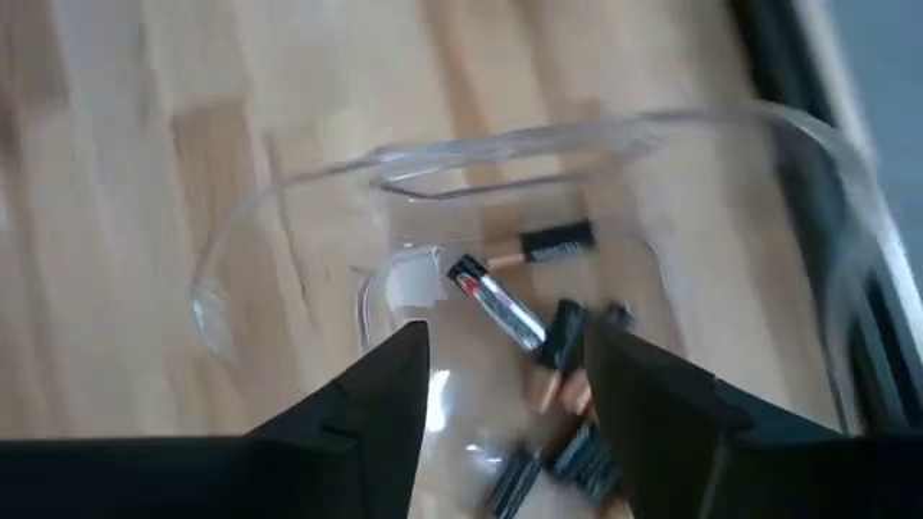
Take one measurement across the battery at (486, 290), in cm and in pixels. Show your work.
Physical span ≈ 5.5 cm
Opposite edges: (456, 261), (541, 343)
Span in pixels = sqrt((541 - 456)^2 + (343 - 261)^2) = 118 px
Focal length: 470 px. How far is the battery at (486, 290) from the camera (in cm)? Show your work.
Distance = focal length * physical span / span in pixels = 470 * 5.5 / 118 = 21.9 cm
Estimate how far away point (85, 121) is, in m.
0.23
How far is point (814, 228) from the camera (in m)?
0.21
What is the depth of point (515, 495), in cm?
21.1
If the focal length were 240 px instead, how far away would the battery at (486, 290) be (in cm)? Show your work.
Distance = focal length * physical span / span in pixels = 240 * 5.5 / 118 = 11.2 cm
